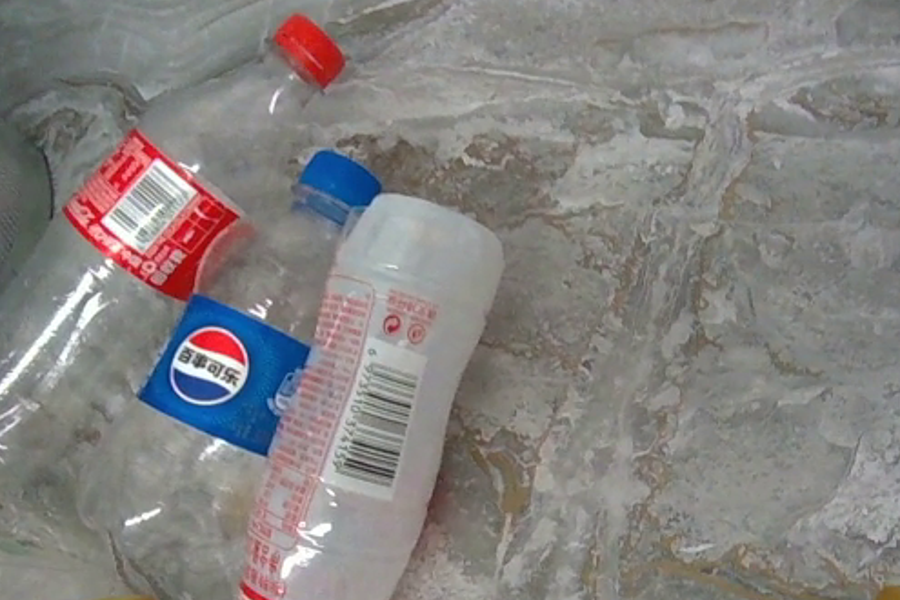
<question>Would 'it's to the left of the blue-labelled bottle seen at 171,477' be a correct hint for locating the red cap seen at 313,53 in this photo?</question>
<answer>no</answer>
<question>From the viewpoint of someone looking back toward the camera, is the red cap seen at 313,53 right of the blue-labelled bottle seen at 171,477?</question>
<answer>no</answer>
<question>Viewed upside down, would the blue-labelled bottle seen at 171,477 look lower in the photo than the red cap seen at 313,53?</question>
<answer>no</answer>
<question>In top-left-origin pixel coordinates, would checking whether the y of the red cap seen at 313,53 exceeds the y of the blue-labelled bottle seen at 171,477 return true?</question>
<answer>no</answer>
